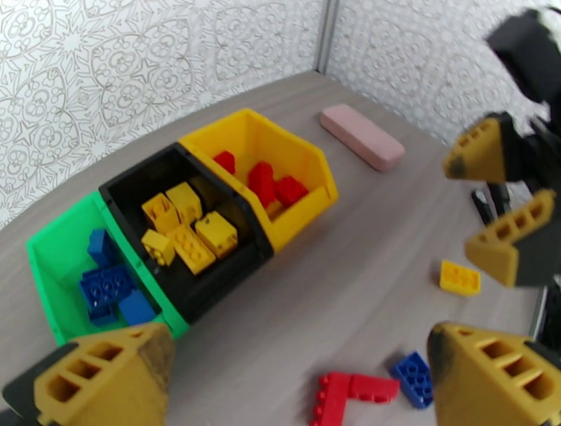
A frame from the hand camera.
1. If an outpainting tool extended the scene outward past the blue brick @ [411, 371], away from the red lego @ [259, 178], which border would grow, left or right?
Right
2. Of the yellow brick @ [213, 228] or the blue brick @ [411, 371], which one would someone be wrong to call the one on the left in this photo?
The blue brick
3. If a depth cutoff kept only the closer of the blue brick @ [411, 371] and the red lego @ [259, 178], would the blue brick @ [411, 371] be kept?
Yes
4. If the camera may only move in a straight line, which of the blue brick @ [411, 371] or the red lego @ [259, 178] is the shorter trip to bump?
The blue brick
